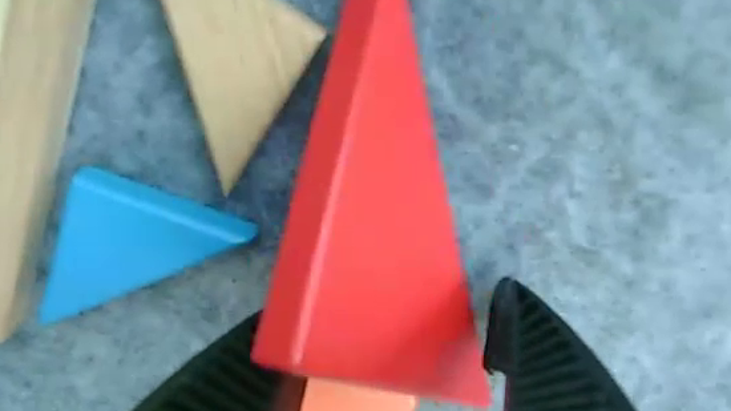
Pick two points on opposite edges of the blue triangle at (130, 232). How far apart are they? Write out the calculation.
Actual size ≈ 2.3 cm
Endpoints: (105, 170), (151, 283)
Size in the image = √((151 − 105)² + (283 − 170)²) = 122 px
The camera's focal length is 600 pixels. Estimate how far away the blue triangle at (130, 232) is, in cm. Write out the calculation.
Distance = focal length × actual size / size in the image = 600 × 2.3 / 122 = 11.3 cm
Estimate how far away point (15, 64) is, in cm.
10.1
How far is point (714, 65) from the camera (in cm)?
10.7
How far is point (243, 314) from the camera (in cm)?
12.7
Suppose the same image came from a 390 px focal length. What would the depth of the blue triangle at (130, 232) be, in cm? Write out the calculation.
Distance = focal length × actual size / size in the image = 390 × 2.3 / 122 = 7.4 cm
